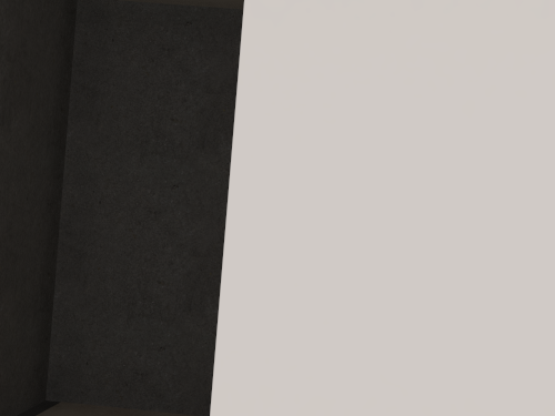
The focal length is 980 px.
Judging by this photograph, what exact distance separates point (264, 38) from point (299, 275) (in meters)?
0.53

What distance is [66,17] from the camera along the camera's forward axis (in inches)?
237

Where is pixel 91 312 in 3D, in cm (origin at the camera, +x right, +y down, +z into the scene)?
(-114, 65, 617)

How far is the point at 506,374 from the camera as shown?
82.6 inches

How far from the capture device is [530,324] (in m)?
2.09

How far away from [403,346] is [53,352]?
444 centimetres

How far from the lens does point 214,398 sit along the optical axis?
7.20 ft

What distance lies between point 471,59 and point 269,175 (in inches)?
20.0

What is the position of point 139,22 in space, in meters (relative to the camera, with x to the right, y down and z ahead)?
(-0.84, -1.13, 6.12)

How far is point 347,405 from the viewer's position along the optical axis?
7.05ft

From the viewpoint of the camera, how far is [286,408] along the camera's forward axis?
7.12 feet

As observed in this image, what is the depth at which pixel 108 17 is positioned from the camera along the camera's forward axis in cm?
615

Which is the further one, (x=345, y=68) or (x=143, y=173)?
(x=143, y=173)

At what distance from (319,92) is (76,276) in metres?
4.30

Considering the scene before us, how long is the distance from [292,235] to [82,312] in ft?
13.9

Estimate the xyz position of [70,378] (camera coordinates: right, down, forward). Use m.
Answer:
(-1.28, 1.06, 6.20)

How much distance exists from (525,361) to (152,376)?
429 cm

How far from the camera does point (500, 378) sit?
6.89 feet

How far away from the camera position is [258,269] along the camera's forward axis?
2177mm
